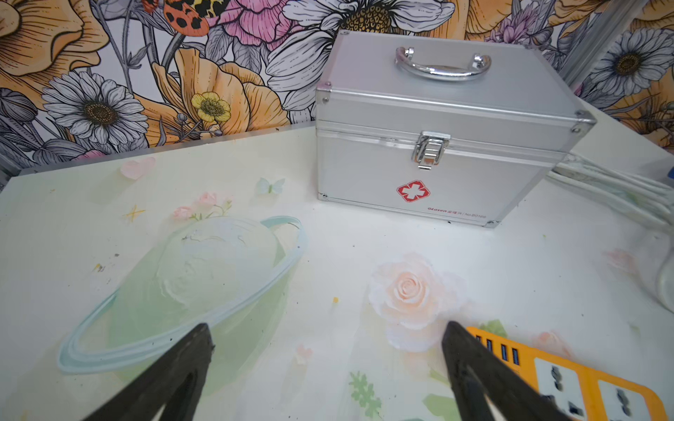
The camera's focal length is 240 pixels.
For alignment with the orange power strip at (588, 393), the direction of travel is right.
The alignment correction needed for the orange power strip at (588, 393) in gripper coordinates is 21.9 cm to the right and 13.7 cm down.
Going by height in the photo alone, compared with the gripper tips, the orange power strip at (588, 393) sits lower.
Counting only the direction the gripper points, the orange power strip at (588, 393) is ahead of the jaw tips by 4.8 cm.
